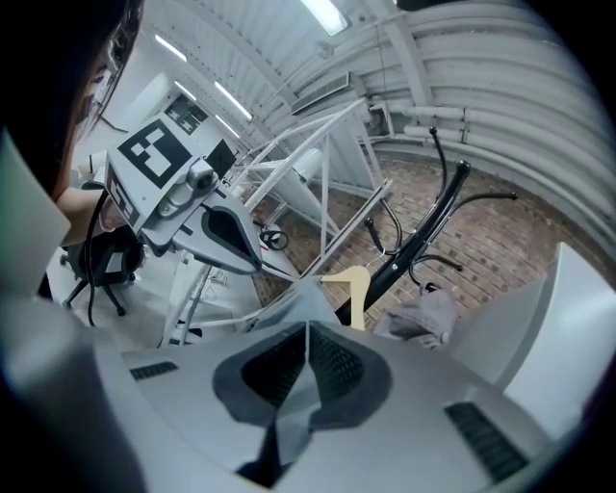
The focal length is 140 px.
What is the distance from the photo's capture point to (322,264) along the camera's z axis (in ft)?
3.229

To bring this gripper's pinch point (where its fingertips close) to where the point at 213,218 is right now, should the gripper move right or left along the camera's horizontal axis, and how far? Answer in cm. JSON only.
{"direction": "left", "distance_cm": 11.3}

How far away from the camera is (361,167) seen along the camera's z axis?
0.880m

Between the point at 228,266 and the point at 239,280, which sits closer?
the point at 228,266

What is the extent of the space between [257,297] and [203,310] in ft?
1.599

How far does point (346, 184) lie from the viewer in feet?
3.982

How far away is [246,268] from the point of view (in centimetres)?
15.6

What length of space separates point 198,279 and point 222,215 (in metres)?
0.620

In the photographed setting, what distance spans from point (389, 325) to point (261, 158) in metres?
1.602

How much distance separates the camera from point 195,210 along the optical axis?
13.5 centimetres

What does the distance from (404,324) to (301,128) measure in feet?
3.925

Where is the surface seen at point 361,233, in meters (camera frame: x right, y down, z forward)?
(0.382, -0.092, 1.020)

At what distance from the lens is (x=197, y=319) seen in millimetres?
727

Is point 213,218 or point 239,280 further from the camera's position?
point 239,280

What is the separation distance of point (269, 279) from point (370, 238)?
958 millimetres

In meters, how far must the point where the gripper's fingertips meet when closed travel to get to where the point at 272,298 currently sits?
1.196

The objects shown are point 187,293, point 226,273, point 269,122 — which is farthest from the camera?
point 269,122

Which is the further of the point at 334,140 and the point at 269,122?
the point at 269,122

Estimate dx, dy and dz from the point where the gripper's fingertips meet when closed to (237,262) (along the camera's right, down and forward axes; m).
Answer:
(-0.072, -0.035, 0.043)

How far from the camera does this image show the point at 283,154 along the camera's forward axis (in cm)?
141.6

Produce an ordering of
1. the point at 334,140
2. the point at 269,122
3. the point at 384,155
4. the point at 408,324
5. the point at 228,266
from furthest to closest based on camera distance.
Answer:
the point at 269,122
the point at 384,155
the point at 334,140
the point at 408,324
the point at 228,266

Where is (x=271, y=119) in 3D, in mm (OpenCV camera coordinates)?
(-878, -3003, 2762)

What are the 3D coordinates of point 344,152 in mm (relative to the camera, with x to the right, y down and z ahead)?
(238, -633, 871)

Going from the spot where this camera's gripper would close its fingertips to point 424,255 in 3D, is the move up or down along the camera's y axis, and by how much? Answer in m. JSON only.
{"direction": "up", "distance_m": 0.029}

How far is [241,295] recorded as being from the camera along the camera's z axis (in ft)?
3.339

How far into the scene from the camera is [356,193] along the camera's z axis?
1.176 m

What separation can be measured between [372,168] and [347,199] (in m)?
0.385
